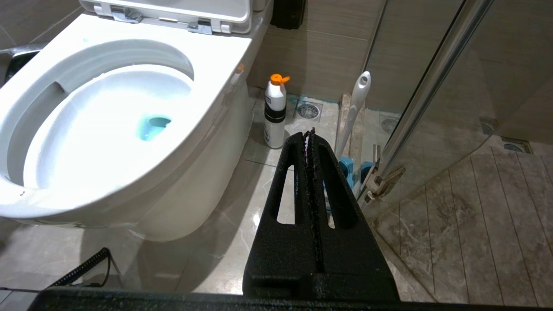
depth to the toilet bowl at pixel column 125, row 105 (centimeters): 66
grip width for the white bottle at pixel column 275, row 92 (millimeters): 63
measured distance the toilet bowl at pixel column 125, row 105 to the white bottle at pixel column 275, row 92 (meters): 0.38
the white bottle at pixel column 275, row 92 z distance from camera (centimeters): 77
